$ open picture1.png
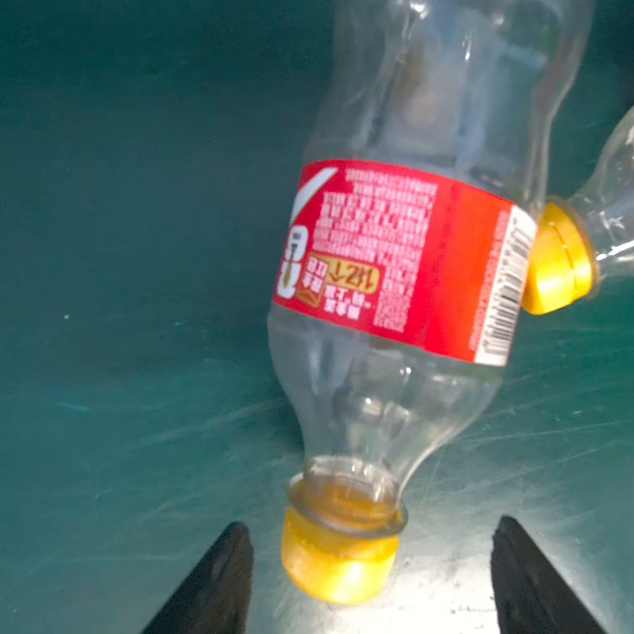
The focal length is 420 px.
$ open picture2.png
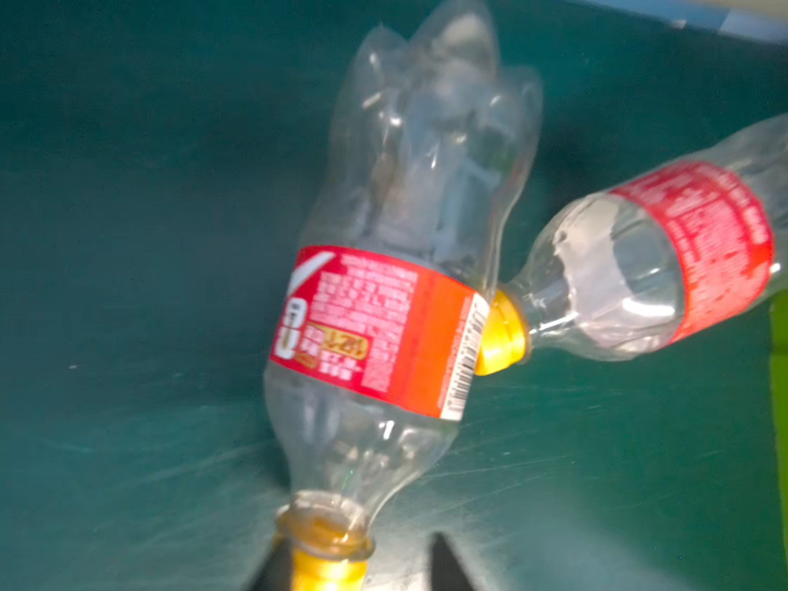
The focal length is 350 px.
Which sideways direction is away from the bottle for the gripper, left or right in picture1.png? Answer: Left.
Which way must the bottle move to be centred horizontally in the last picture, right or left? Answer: Left.
